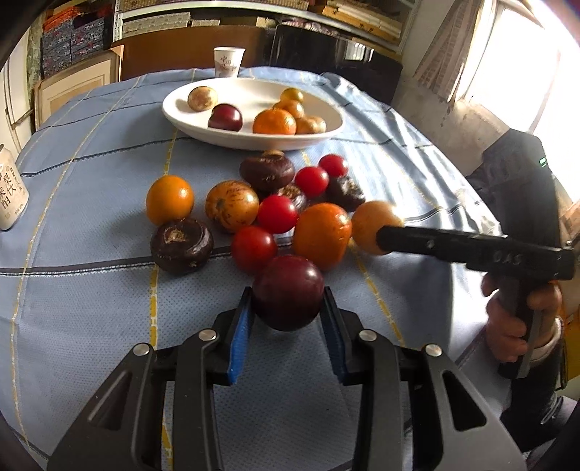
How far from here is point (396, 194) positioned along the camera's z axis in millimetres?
257

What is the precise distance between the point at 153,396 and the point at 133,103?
0.465 m

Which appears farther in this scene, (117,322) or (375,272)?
(375,272)

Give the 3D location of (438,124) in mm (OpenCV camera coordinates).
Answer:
(1059, -799, 1144)

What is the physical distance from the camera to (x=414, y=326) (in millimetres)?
144

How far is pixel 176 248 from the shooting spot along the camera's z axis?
12.8 centimetres

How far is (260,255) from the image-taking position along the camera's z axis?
0.456ft

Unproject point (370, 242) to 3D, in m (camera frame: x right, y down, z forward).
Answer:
(0.063, 0.003, 0.160)

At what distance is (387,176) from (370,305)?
20.1 centimetres

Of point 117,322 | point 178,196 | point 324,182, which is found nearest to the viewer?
point 117,322

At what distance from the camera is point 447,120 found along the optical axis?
1065 millimetres

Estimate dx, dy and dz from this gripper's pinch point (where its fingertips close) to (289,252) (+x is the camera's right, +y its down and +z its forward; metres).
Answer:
(0.002, -0.024, 0.036)

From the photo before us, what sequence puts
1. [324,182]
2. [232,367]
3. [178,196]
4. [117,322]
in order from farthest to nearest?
1. [324,182]
2. [178,196]
3. [117,322]
4. [232,367]

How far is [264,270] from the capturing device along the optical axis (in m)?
0.109

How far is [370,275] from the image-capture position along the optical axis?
0.170m

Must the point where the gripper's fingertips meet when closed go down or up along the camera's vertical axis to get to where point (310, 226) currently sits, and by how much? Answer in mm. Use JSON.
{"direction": "up", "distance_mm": 42}

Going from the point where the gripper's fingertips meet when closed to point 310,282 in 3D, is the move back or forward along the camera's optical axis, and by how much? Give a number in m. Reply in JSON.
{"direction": "back", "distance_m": 0.025}

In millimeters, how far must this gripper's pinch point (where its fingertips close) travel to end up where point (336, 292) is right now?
43

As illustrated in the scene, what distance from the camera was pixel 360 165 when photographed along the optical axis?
0.278 m

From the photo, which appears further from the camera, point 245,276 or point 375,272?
point 375,272

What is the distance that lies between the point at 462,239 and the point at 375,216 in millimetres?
67

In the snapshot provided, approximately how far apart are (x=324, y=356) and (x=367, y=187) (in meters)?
0.197

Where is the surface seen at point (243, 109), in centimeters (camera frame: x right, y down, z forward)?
(-6.7, -20.1, 30.1)

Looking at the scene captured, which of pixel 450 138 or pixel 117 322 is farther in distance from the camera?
pixel 450 138

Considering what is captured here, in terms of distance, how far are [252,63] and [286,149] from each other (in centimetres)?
122.2

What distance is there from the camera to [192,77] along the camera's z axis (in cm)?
41.7

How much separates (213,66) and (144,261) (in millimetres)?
1315
